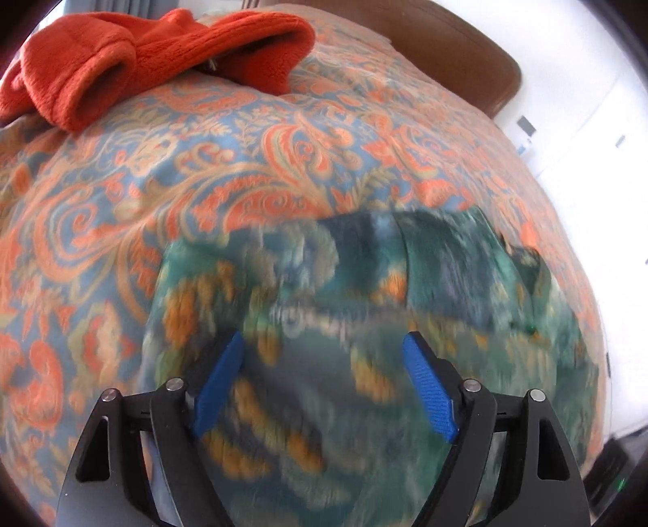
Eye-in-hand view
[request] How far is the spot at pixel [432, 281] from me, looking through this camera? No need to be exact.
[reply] approximately 15 cm
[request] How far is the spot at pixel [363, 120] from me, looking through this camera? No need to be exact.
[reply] approximately 28 cm
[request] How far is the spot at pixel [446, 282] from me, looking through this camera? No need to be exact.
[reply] approximately 16 cm
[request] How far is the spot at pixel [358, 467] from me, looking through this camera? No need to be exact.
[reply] approximately 8 cm
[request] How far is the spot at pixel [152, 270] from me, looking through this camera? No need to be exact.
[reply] approximately 11 cm
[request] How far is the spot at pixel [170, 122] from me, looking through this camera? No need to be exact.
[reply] approximately 18 cm
